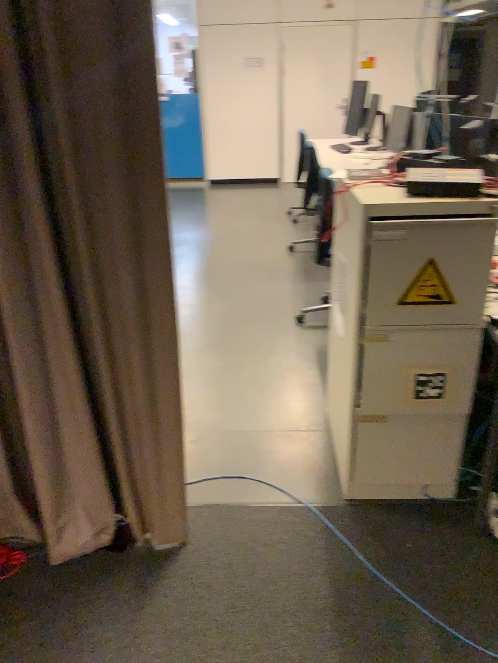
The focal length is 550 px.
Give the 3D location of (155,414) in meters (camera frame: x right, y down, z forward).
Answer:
(-0.28, 0.28, 1.70)

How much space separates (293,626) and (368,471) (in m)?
0.63

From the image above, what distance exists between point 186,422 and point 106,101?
160cm

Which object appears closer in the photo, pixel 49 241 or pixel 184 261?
pixel 49 241

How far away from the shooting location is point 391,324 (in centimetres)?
173

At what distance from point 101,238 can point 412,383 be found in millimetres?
1082

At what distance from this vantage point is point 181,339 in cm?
338

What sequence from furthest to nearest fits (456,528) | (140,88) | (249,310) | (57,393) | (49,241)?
(249,310)
(456,528)
(57,393)
(49,241)
(140,88)

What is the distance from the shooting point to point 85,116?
1.34 m

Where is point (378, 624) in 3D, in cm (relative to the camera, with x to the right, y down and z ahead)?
(38, 87, 160)

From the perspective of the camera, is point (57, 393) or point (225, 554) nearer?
point (57, 393)

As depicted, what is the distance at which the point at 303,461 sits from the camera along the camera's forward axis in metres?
2.29

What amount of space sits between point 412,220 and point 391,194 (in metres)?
0.13

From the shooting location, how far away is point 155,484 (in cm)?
180

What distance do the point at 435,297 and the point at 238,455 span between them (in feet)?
3.60

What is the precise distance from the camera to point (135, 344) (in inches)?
62.7

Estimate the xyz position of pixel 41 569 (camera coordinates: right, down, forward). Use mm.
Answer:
(-674, 803, 1799)

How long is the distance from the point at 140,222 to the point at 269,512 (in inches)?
46.2

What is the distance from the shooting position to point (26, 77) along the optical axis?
1.33 m

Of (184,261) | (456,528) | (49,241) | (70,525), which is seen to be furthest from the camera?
(184,261)

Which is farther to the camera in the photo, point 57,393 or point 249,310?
point 249,310

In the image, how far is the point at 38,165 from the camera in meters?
1.42

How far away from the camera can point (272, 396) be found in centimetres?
276
